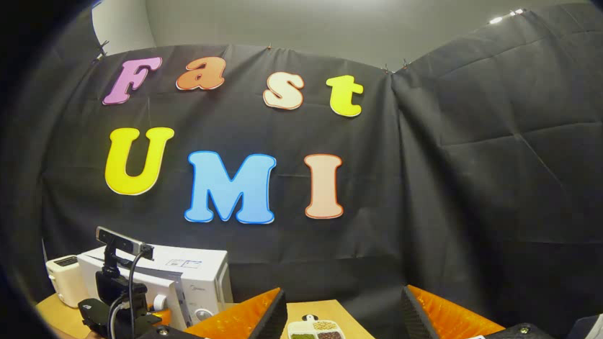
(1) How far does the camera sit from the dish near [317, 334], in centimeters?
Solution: 48.0
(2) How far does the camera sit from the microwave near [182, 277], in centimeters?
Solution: 40.5
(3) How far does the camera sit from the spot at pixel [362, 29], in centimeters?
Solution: 152.7
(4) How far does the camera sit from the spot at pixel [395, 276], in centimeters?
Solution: 84.3
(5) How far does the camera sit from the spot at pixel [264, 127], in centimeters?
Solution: 96.9
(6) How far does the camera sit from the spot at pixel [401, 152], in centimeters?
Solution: 100.8
